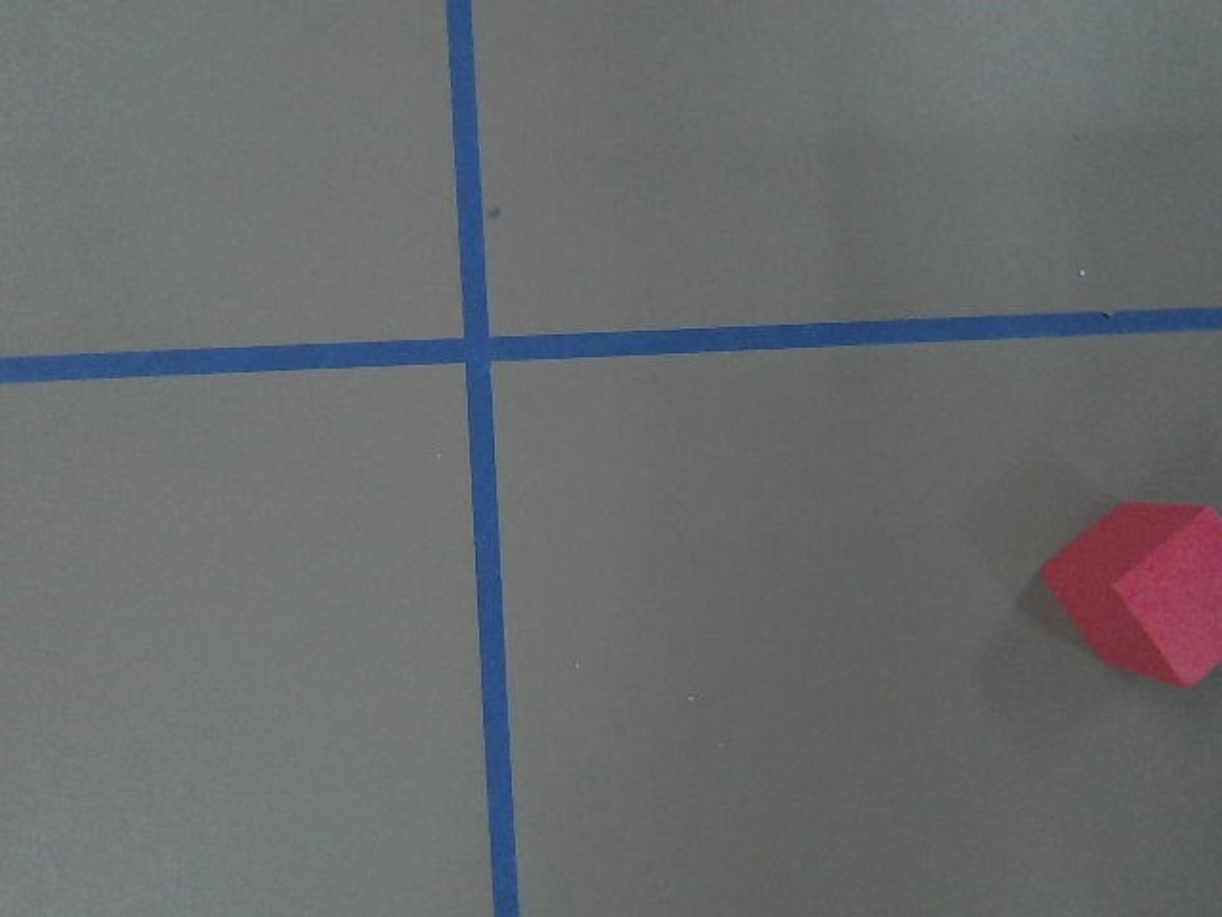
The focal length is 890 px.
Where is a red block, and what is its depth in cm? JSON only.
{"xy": [1138, 577], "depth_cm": 32.7}
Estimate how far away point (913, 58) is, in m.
0.37
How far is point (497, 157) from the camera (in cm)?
35.7
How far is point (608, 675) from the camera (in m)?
0.36
